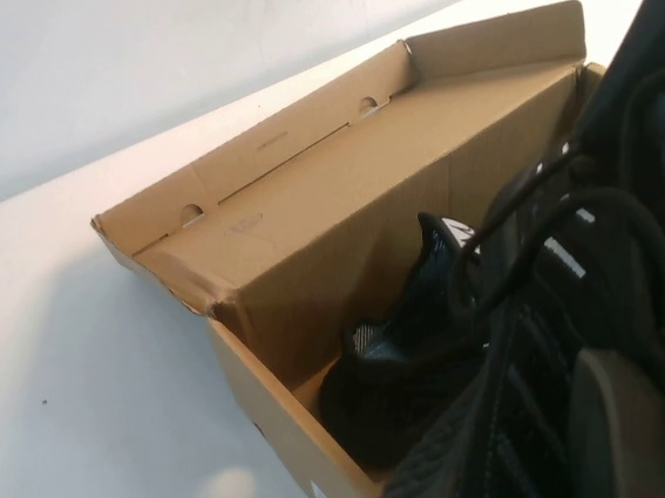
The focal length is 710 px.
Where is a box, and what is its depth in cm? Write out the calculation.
Position in the image: (283, 236)
Edges: (225, 371), (599, 68)
Size in the image = sqrt((599 - 225)^2 + (371 - 68)^2) = 481 px
True size: about 32.3 cm
Depth = focal length * true size / size in the image = 710 * 32.3 / 481 = 47.7 cm
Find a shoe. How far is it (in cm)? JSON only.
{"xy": [405, 365], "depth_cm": 39.9}
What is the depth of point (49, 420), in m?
0.502
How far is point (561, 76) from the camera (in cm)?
49.7
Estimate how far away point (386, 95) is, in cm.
66.9
